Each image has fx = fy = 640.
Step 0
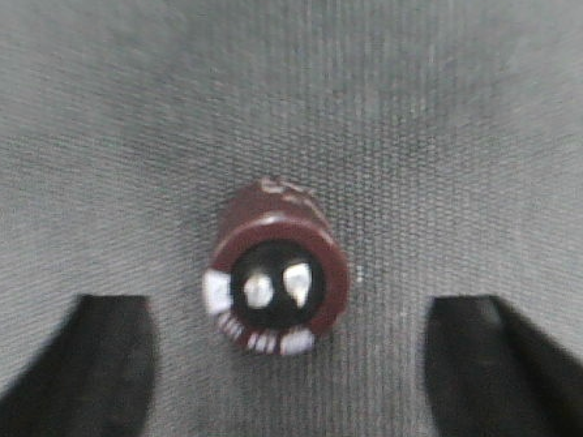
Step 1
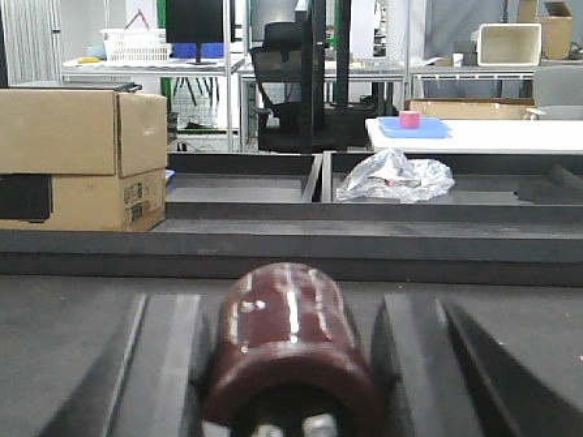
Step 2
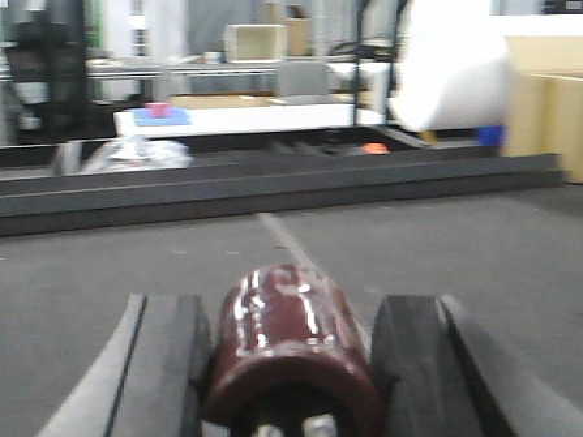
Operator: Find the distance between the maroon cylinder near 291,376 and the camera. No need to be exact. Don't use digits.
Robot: ninety-seven millimetres
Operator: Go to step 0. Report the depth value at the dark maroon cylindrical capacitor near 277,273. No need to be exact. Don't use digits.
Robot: one hundred twenty-one millimetres
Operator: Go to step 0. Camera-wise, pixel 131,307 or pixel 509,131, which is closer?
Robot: pixel 131,307
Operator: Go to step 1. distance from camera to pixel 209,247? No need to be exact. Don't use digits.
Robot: nine hundred eighty-six millimetres
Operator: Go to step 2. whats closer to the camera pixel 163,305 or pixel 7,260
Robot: pixel 163,305
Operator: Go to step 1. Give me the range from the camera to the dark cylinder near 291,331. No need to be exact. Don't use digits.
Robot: ninety-nine millimetres
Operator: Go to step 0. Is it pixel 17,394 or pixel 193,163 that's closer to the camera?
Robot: pixel 17,394
